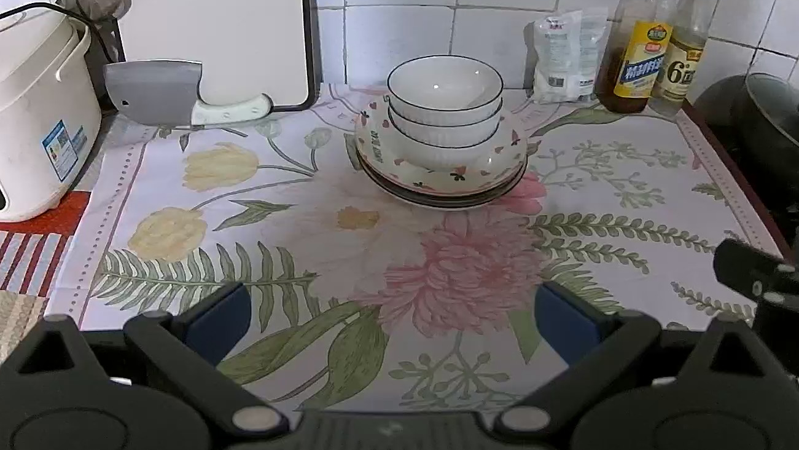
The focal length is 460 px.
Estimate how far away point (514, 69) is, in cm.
67.4
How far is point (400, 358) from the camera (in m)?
0.382
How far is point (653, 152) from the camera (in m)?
0.597
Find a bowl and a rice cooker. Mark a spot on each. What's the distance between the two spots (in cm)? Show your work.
Bowl: pixel (436, 89), depth: about 47.2 cm
Rice cooker: pixel (6, 109), depth: about 36.2 cm
Offset across the image: about 46.2 cm
Depth offset = 47.2 - 36.2 = 11.0 cm
Distance = sqrt(offset across the image^2 + depth offset^2) = sqrt(46.2^2 + 11.0^2) = 47.5 cm
